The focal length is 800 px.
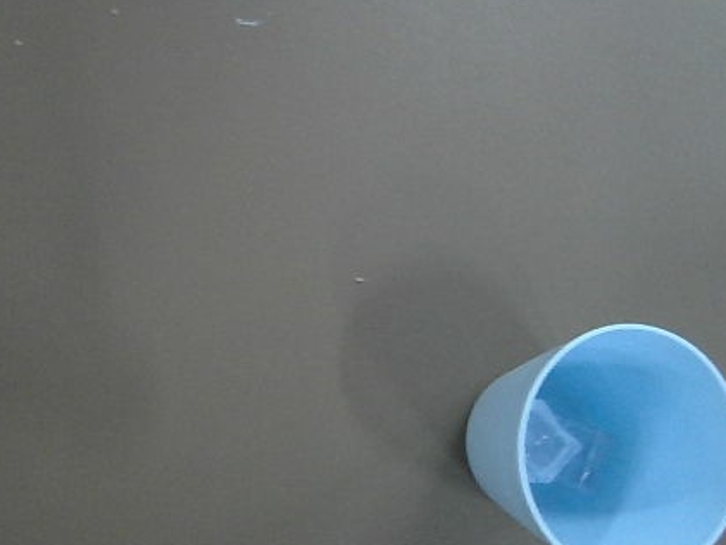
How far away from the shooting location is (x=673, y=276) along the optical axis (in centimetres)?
35.1

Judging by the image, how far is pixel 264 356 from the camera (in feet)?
1.022

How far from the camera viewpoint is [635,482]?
31.0 cm

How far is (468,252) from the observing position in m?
0.334

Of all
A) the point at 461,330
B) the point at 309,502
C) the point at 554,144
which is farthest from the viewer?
the point at 554,144

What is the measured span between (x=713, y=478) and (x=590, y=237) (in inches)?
4.54

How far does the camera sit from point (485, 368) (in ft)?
1.075

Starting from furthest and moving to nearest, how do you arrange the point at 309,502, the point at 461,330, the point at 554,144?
the point at 554,144 > the point at 461,330 > the point at 309,502

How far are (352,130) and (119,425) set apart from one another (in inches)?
5.79

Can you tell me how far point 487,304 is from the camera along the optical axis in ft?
1.090

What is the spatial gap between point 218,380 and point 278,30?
146 mm

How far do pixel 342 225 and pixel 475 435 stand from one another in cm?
9.8

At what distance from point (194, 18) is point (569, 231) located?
18.1cm

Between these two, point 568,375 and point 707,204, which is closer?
point 568,375

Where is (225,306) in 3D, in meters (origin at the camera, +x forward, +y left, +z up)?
(0.312, 0.053, -0.013)

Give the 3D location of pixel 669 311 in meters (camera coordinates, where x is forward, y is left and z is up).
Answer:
(0.348, -0.135, -0.017)

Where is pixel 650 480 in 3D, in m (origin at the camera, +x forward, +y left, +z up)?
(0.302, -0.109, -0.079)

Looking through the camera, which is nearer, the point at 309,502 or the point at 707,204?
the point at 309,502

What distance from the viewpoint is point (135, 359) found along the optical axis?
30.2 cm

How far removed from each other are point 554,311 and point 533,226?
0.122ft

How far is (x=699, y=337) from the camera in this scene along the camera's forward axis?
34.9 centimetres

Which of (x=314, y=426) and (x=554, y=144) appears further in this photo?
(x=554, y=144)

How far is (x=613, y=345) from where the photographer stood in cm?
28.5
